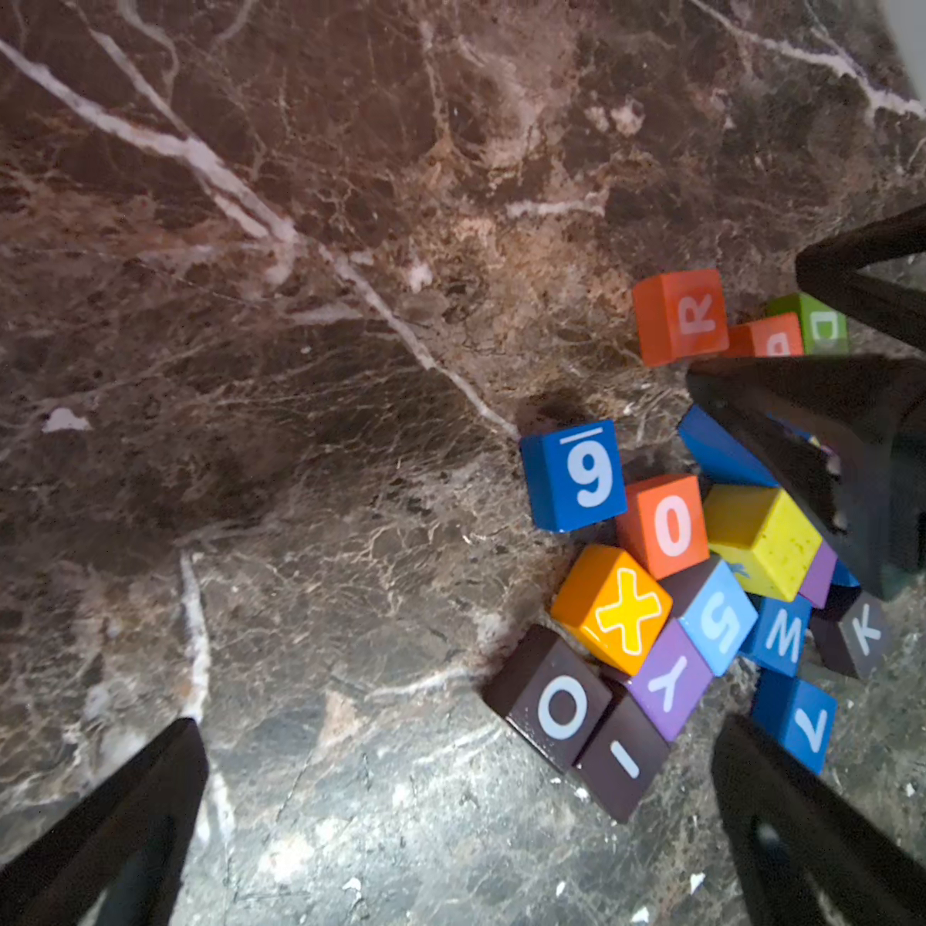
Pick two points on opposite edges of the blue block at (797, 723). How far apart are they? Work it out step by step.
Physical size: about 3.3 cm
Edge pixels: (752, 712), (831, 732)
Apparent size = sqrt((831 - 752)^2 + (732 - 712)^2) = 81 px
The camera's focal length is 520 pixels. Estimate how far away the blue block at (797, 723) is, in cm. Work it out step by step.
Distance from the camera = focal length * physical size / apparent size = 520 * 3.3 / 81 = 21.2 cm
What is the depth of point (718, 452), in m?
0.197
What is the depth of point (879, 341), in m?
0.265
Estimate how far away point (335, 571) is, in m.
0.150
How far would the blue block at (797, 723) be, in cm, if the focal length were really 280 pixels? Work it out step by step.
Distance from the camera = focal length * physical size / apparent size = 280 * 3.3 / 81 = 11.4 cm
